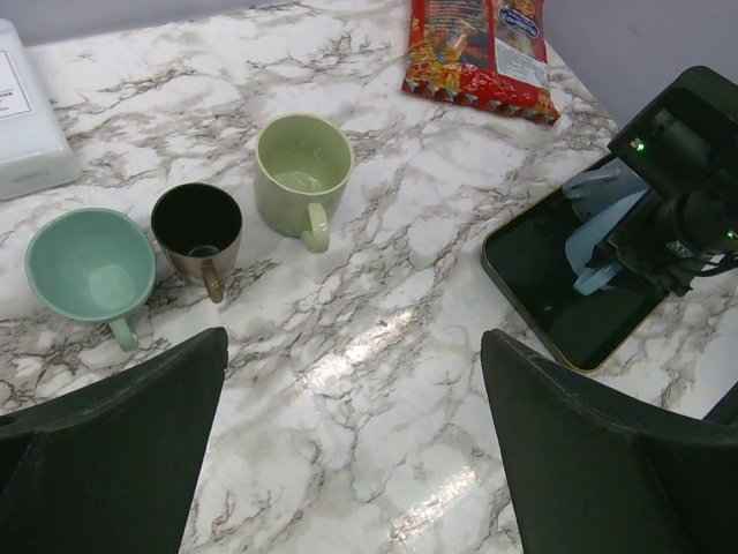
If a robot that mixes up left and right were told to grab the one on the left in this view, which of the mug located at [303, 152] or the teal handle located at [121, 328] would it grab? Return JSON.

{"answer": "the mug"}

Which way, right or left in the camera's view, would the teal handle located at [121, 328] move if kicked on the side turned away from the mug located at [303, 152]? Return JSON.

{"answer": "right"}

